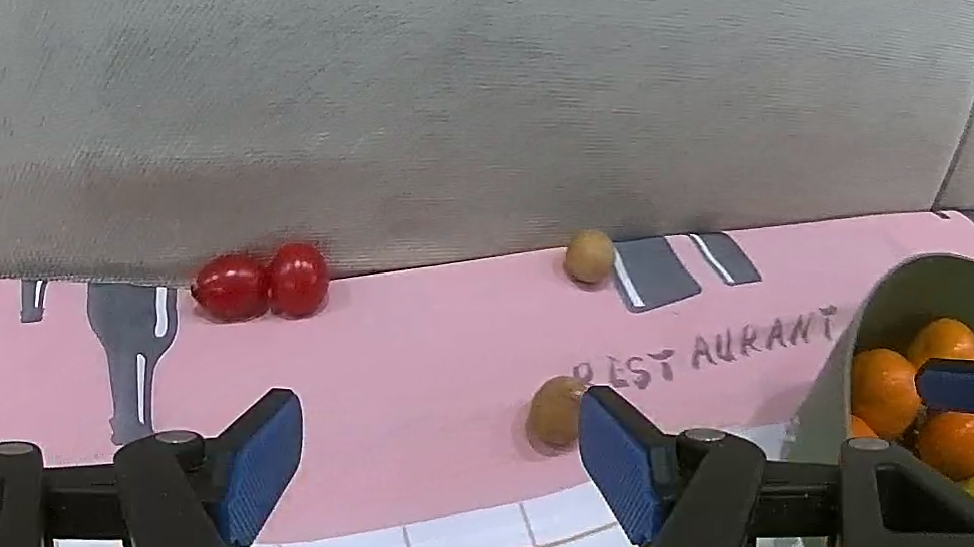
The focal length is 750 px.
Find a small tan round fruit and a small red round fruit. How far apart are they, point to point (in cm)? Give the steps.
Small tan round fruit: at (588, 258), depth ≈ 34.7 cm
Small red round fruit: at (298, 272), depth ≈ 31.7 cm
Offset across the image ≈ 13.0 cm
Depth offset = 34.7 − 31.7 = 3.0 cm
Total distance = √(offset across the image² + depth offset²) = √(13.0² + 3.0²) = 13.3 cm
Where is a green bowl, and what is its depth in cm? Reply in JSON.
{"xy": [923, 291], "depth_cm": 29.3}
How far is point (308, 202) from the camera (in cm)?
32.3
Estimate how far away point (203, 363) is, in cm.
29.3
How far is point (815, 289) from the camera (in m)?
0.364
